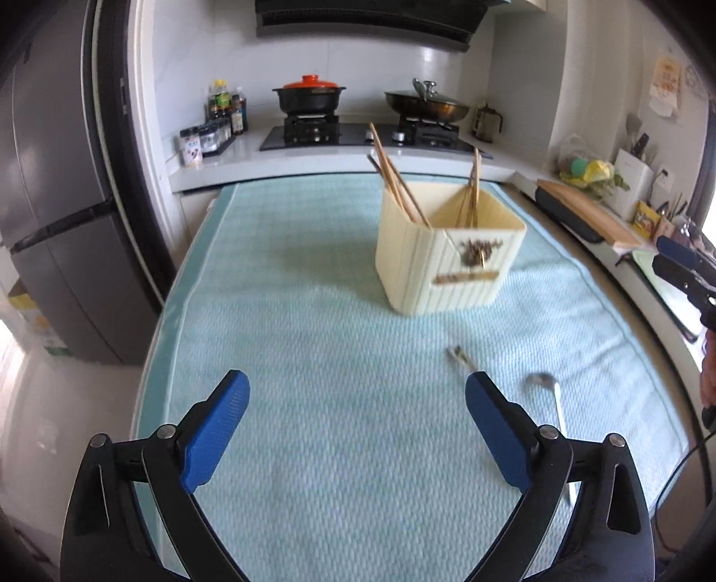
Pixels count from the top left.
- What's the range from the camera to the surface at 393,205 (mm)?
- 294 mm.
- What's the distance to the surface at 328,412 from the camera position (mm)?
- 246 mm.
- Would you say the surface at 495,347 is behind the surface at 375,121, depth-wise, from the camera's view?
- No.
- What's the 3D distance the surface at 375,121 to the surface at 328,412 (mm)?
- 1215 mm.
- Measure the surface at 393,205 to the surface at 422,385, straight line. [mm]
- 196 mm.
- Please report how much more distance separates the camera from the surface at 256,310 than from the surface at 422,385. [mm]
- 60 mm.
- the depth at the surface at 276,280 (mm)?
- 371 mm.
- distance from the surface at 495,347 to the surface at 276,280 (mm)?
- 299 mm.
